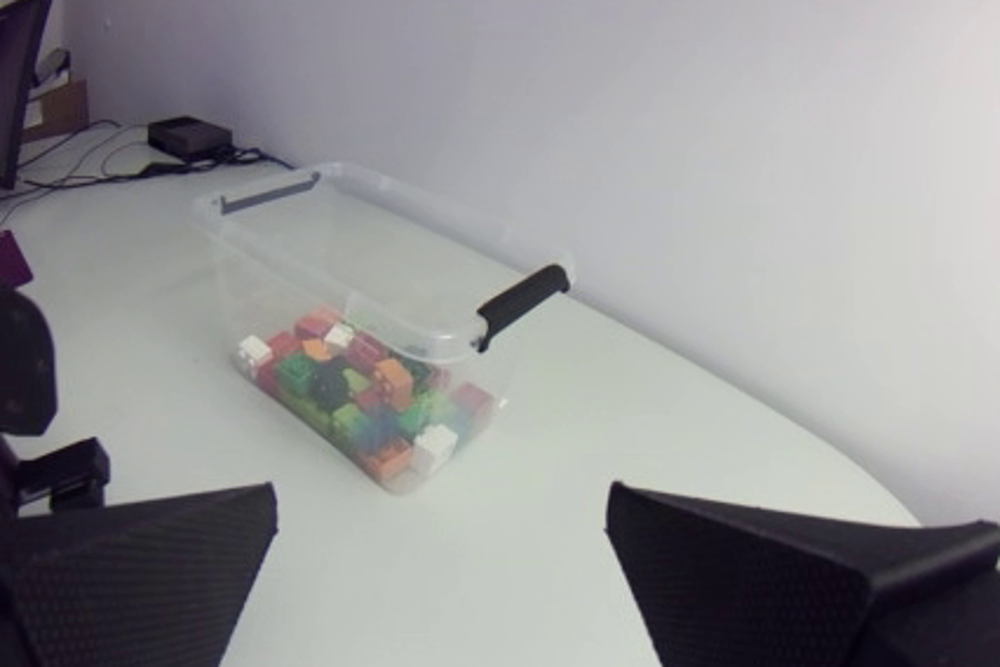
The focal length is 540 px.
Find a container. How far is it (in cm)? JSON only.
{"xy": [393, 372], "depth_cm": 34.4}
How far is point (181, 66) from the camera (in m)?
1.156
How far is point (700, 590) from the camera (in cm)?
6.8
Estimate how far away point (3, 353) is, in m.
0.157
